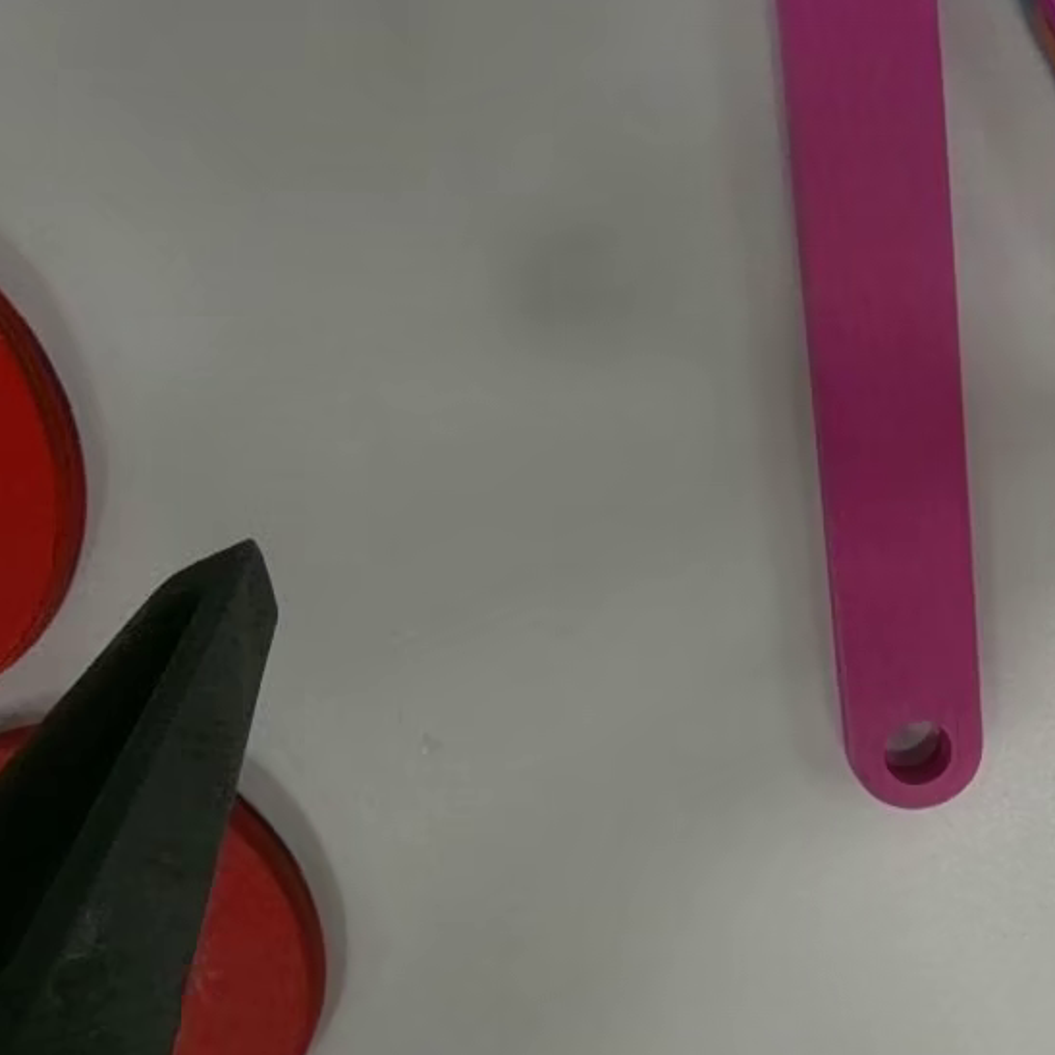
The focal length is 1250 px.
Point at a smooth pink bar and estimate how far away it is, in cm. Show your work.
Pixel: (859, 20)
Edges: (811, 379), (959, 368)
Size in the image = √((959 - 811)² + (379 - 368)²) = 148 px
True size ≈ 1.8 cm
Depth = focal length · true size / size in the image = 1250 · 1.8 / 148 = 15.2 cm
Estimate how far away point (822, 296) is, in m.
0.151
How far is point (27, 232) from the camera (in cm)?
15.9
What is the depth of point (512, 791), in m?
0.178
